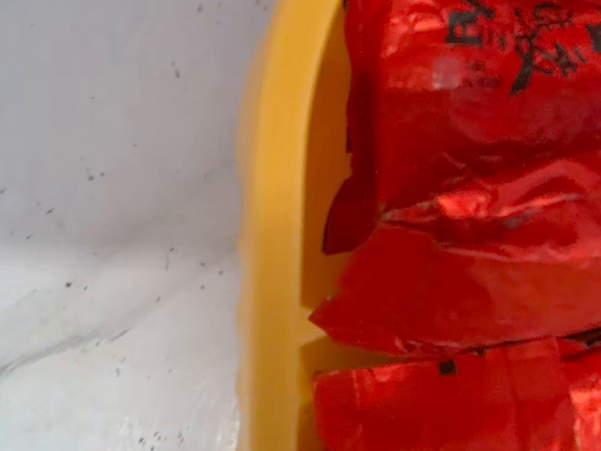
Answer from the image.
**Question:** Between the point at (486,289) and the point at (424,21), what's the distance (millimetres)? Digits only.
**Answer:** 48

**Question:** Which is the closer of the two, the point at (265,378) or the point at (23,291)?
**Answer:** point at (265,378)

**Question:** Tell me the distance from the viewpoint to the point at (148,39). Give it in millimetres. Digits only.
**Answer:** 160

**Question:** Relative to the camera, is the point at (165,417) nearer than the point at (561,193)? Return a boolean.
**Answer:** False

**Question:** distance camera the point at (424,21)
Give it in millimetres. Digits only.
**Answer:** 106

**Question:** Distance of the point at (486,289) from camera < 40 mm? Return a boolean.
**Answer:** False

